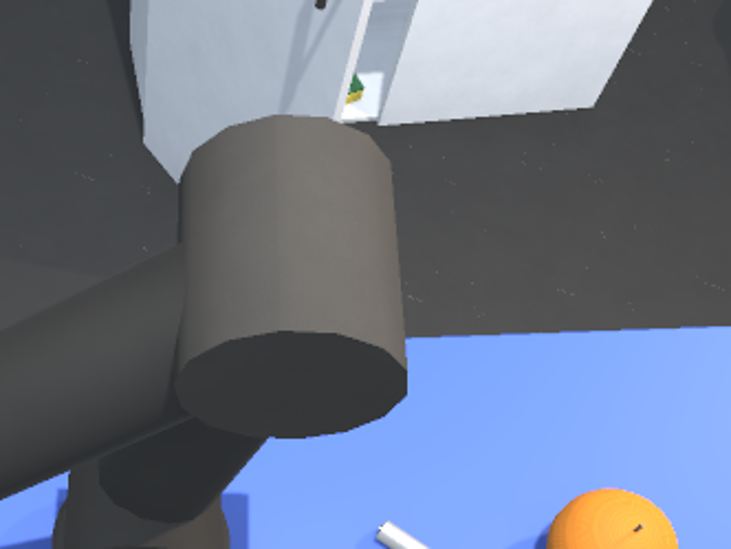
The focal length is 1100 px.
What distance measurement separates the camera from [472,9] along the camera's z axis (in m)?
1.703

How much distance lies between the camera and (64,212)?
166.4 centimetres

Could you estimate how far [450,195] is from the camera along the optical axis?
1825mm

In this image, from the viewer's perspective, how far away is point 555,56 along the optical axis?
184.3 cm

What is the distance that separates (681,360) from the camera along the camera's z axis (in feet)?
2.793

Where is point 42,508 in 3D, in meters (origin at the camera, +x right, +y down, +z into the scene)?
(-0.210, 0.151, 0.687)

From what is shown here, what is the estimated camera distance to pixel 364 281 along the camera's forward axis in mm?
387

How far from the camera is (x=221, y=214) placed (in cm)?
39.6

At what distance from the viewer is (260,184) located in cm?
39.7

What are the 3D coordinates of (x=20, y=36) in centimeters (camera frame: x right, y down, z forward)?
(-58.1, -40.3, 184.1)

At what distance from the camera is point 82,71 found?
1.824 m
